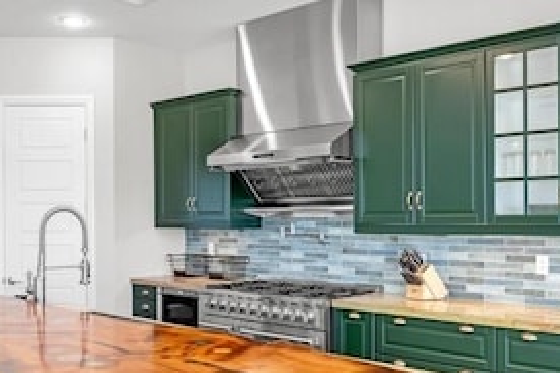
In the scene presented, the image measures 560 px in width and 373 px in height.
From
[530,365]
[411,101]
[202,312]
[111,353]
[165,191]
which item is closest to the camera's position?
[111,353]

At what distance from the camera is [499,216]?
3.60m

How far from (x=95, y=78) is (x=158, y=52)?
25.9 inches

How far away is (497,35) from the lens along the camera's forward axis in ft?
12.0

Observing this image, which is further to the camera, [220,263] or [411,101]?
[220,263]

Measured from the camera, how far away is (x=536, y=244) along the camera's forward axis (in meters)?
3.77

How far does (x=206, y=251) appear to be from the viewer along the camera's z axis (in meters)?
5.71

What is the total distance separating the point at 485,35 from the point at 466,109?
57cm

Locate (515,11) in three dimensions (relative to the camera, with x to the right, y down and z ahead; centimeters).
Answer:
(137, -102, 392)

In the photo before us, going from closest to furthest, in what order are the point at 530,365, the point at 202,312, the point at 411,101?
the point at 530,365
the point at 411,101
the point at 202,312

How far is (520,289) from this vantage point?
3823 mm

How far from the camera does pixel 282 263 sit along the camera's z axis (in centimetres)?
510

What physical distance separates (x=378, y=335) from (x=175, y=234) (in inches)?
102

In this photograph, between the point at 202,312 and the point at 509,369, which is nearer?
the point at 509,369

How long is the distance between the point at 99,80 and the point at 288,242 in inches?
79.8

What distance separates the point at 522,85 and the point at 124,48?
3230 millimetres

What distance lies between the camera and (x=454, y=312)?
3513 millimetres

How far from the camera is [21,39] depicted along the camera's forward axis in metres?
5.27

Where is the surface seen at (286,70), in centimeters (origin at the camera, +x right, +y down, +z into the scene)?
(4, -83, 476)

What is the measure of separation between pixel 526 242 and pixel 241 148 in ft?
6.75

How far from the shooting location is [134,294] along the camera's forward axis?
534 centimetres

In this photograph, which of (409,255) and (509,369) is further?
(409,255)

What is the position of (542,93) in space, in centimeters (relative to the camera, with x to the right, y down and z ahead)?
(137, -48, 350)
